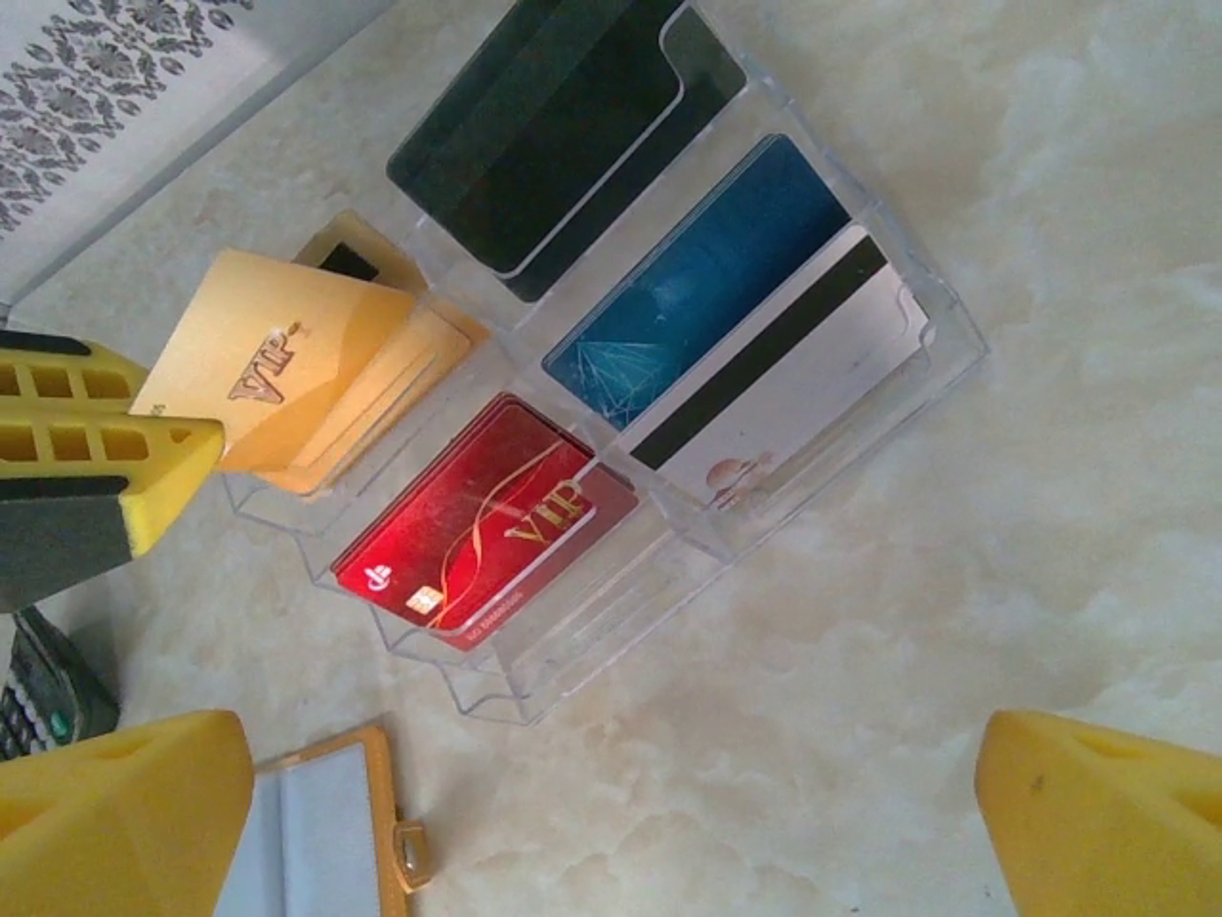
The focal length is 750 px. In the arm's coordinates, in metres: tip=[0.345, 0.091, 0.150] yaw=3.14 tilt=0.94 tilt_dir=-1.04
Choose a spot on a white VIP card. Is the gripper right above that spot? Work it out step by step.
White VIP card: pixel (842, 323)
Spot straight below the gripper: (906, 728)
Gap right in the picture ~ 0.006 m, after correcting for the viewing angle (in raw pixels, the point is left of the landing spot)
Gap up in the picture ~ 0.105 m
Picture right, in the arm's axes = (cos(yaw), sin(yaw)) = (cos(3.14), sin(3.14)) = (-1.000, 0.002)
Picture up, in the arm's axes = (-sin(yaw), cos(yaw)) = (-0.002, -1.000)
Move = gap right * picture right + gap up * picture up = 0.006 * (-1.000, 0.002) + 0.105 * (-0.002, -1.000) = (-0.006, -0.105) m
Goal = tip + move = (0.345, 0.091) + (-0.006, -0.105) = (0.339, -0.014) m
Distance to move = sqrt((-0.006)**2 + (-0.105)**2) = 0.105 m
Lined up (within 0.02 m)? 0.105 >= 0.02, so no
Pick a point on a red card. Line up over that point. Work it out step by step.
Red card: pixel (516, 501)
Spot straight below the gripper: (906, 728)
Gap right in the picture ~ -0.093 m
Gap up in the picture ~ 0.066 m
Picture right, in the arm's axes = (cos(yaw), sin(yaw)) = (cos(3.14), sin(3.14)) = (-1.000, 0.002)
Picture up, in the arm's axes = (-sin(yaw), cos(yaw)) = (-0.002, -1.000)
Move = gap right * picture right + gap up * picture up = -0.093 * (-1.000, 0.002) + 0.066 * (-0.002, -1.000) = (0.093, -0.066) m
Goal = tip + move = (0.345, 0.091) + (0.093, -0.066) = (0.438, 0.025) m
Distance to move = sqrt(0.093**2 + (-0.066)**2) = 0.114 m
Lined up already (within 0.02 m)? 0.114 >= 0.02, so no
